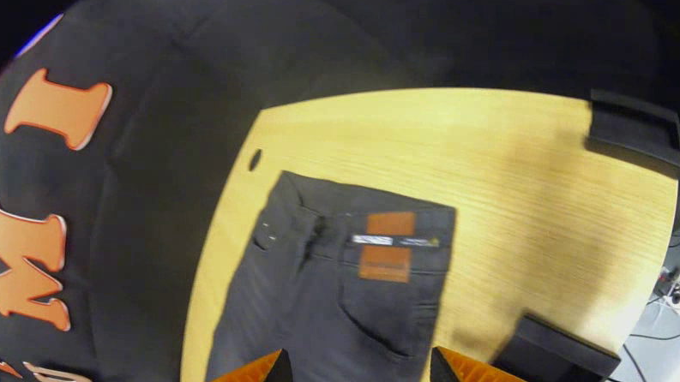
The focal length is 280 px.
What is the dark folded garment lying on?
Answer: The dark garment is lying on a light wooden table.
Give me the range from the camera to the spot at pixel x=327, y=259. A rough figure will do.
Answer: Looks like 24 cm.
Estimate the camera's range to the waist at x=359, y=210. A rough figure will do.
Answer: It's about 24 cm away.
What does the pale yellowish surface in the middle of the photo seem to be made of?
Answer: It seems to be made of light-coloured wood.
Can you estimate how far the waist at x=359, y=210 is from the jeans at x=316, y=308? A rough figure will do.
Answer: About 11 cm.
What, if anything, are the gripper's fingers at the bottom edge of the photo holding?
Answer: The gripper doesn't appear to be holding anything between its fingers.
